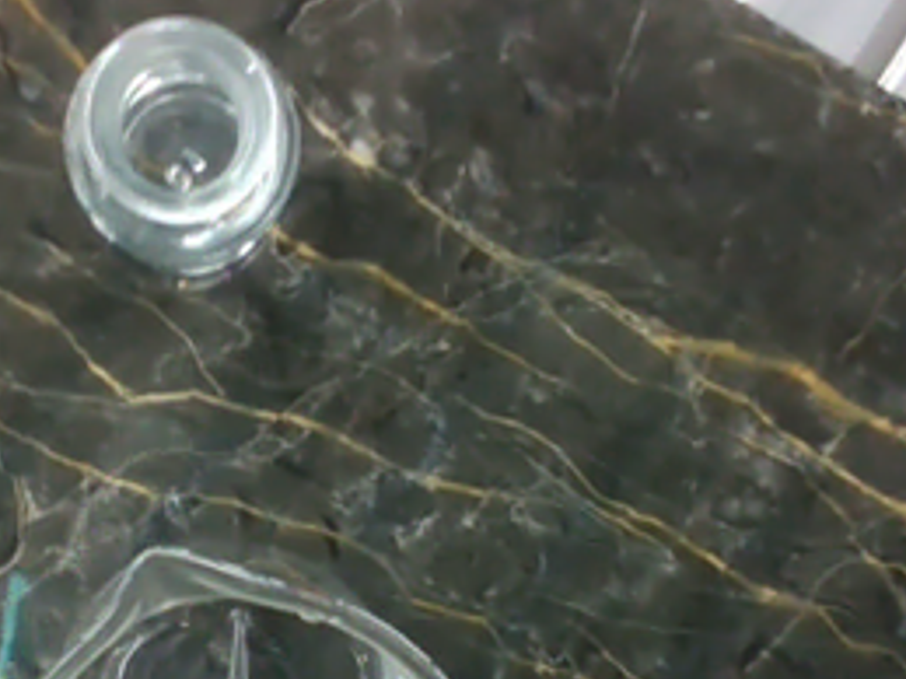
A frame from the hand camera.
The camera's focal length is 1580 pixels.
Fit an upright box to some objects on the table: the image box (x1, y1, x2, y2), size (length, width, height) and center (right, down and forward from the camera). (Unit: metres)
small clear glass bottle: [63, 18, 301, 280]; [0.043, 0.043, 0.072]; [-0.055, -0.035, 0.322] m

